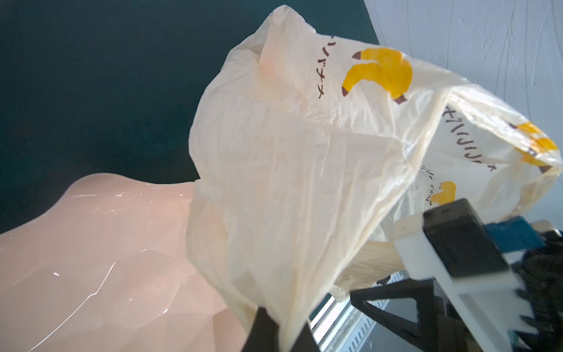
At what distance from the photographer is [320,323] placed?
1.187ft

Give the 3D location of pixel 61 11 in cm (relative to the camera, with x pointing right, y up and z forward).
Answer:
(-24.5, 17.0, 22.1)

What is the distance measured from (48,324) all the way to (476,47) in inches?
32.23

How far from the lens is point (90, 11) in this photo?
0.767 feet

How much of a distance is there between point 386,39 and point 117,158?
68.3cm

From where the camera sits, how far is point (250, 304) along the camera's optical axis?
0.277 ft

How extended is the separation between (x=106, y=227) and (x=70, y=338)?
0.337 ft

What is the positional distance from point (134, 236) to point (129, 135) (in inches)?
4.51

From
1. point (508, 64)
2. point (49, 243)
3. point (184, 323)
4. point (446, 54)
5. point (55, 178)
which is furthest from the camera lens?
point (446, 54)

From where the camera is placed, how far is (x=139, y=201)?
215 mm

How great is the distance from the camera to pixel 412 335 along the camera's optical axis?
6.84 inches

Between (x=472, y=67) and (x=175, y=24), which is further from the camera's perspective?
(x=472, y=67)

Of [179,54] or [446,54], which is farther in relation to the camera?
[446,54]

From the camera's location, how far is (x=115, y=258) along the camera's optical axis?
21.8cm

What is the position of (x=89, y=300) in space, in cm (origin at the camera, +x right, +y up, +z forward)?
(-19.9, -12.6, 20.6)

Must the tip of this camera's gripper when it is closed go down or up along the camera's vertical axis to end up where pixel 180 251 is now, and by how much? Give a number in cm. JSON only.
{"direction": "down", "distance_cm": 4.3}

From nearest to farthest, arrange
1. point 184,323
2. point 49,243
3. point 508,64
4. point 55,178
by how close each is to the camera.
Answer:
point 49,243, point 55,178, point 184,323, point 508,64

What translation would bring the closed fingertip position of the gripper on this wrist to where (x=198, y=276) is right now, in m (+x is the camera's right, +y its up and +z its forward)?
(-0.103, -0.075, 0.160)

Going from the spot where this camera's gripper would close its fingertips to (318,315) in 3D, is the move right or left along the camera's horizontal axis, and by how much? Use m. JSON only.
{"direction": "right", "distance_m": 0.074}

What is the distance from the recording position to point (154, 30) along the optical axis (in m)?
0.27

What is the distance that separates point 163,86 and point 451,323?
38.3 centimetres

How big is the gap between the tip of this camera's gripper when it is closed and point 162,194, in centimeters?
18.4

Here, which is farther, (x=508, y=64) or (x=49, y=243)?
(x=508, y=64)

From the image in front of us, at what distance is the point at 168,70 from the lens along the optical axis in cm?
27.0

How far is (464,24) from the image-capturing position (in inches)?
17.36

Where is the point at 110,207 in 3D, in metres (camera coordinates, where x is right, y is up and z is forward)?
(-0.176, -0.035, 0.205)

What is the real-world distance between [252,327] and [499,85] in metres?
0.68
